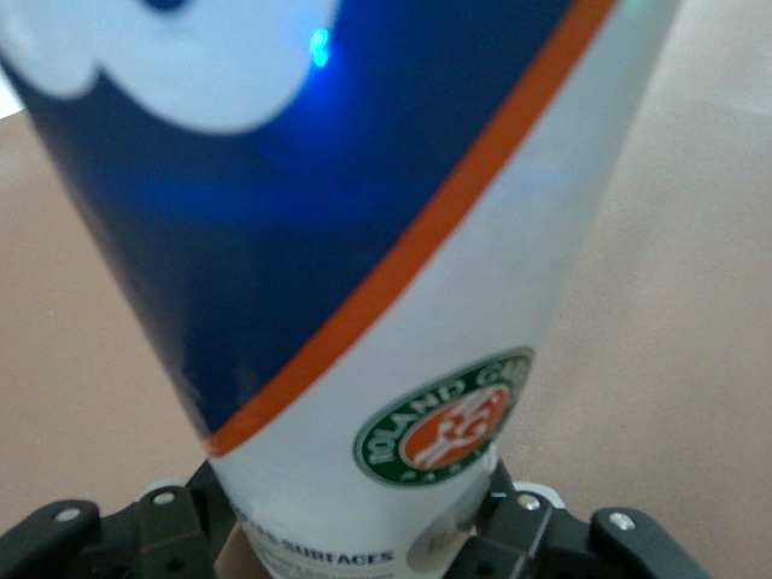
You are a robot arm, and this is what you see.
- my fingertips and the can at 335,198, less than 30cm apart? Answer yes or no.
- yes
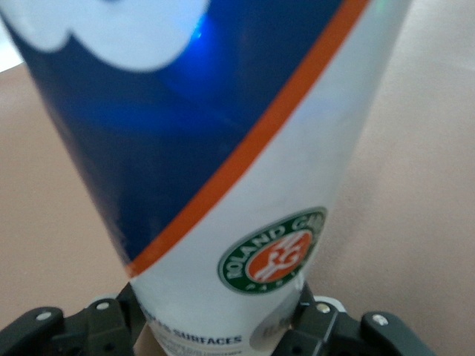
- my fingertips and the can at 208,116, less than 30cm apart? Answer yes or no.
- yes
